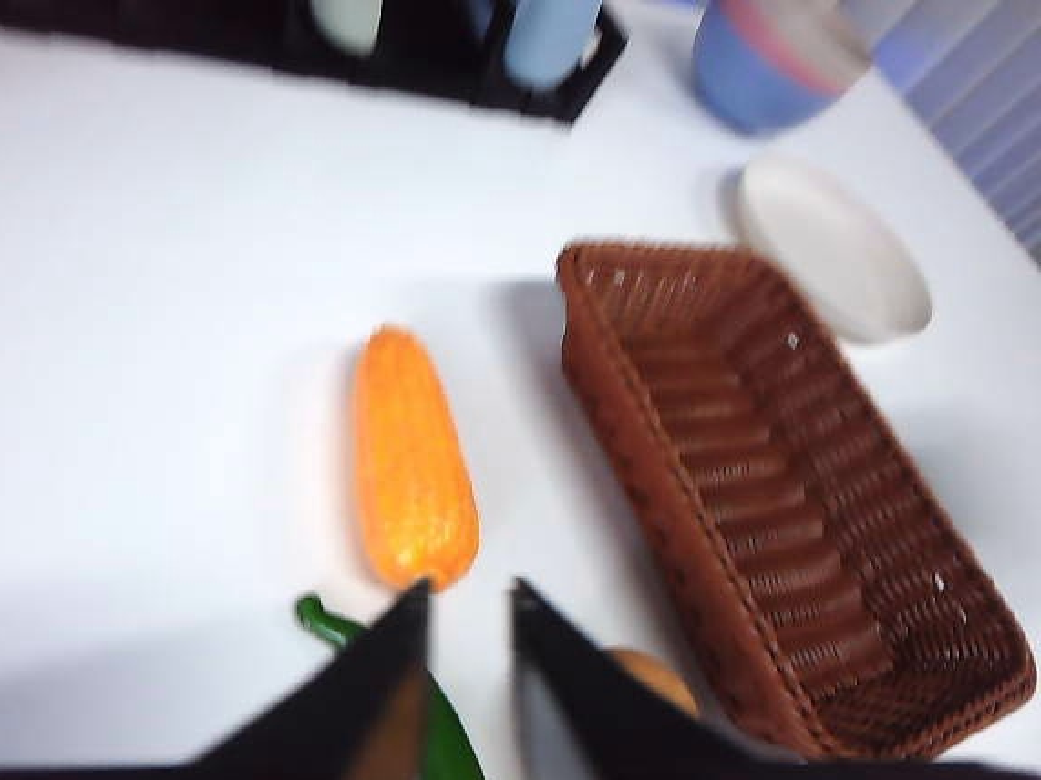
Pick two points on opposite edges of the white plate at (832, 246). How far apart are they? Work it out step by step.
Actual size ≈ 19.5 cm
Edges: (744, 166), (914, 332)
Apparent size = √((914 - 744)² + (332 - 166)²) = 238 px
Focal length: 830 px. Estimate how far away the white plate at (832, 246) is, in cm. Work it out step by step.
Distance from the camera = focal length · actual size / apparent size = 830 · 19.5 / 238 = 68.0 cm
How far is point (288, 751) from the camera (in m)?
0.08
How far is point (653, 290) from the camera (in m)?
0.48
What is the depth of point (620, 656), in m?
0.33
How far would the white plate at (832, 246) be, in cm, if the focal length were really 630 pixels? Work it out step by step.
Distance from the camera = focal length · actual size / apparent size = 630 · 19.5 / 238 = 51.6 cm
